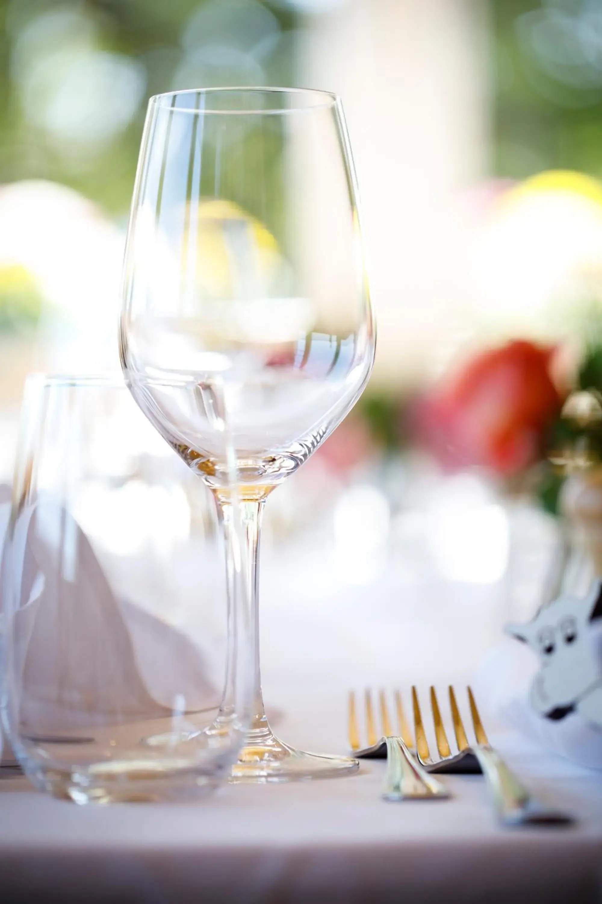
The camera sees the red flower at (493, 410) at a depth of 80.5 centimeters.
The depth of the wine glass base at (285, 763) is 49.8 centimeters.
The distance from the camera to the wine glass rim at (248, 90) is 51.5 centimeters.
